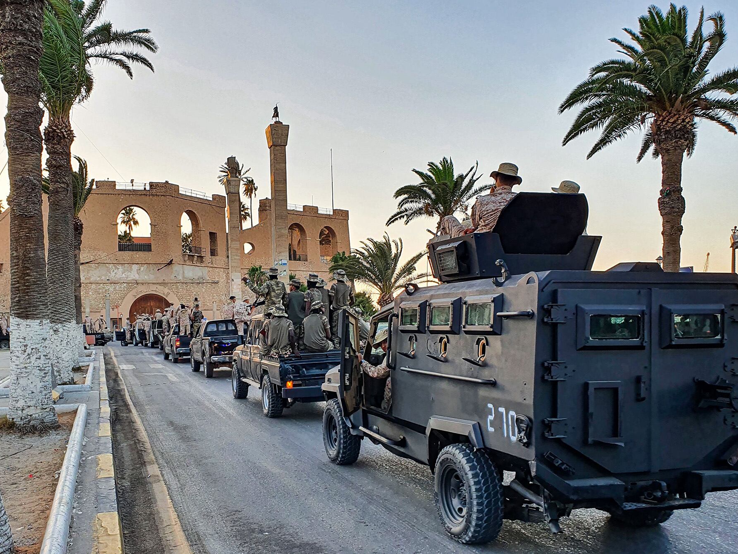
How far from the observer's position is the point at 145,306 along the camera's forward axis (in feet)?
177

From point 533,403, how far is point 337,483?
3.29 m

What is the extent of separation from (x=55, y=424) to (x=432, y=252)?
21.8 ft

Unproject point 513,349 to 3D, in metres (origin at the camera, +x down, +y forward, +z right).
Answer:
(0.53, 4.49, 1.05)

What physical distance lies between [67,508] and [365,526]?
253 cm

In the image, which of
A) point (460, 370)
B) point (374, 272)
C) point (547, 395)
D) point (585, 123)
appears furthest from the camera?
point (374, 272)

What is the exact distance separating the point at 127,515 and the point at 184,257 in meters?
50.1

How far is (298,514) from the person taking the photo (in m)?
5.80

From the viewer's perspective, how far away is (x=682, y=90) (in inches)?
679

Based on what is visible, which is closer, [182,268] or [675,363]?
[675,363]

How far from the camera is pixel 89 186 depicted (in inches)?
1033

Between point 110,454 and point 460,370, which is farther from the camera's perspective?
point 110,454

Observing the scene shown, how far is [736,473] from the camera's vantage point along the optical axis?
4.62 metres

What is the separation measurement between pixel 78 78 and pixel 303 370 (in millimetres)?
11583

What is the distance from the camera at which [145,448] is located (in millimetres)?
8815

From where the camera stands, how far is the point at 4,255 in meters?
46.4

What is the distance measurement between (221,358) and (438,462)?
47.0 feet

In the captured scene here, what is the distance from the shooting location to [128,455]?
838cm

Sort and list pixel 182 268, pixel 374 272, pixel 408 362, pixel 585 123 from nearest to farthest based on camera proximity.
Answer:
1. pixel 408 362
2. pixel 585 123
3. pixel 374 272
4. pixel 182 268

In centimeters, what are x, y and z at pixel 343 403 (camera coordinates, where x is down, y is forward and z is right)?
(150, 730, -31)

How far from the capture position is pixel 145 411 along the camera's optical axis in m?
12.2

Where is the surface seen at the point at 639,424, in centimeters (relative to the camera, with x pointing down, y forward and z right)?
(105, 445, 194)

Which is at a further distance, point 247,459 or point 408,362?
point 247,459
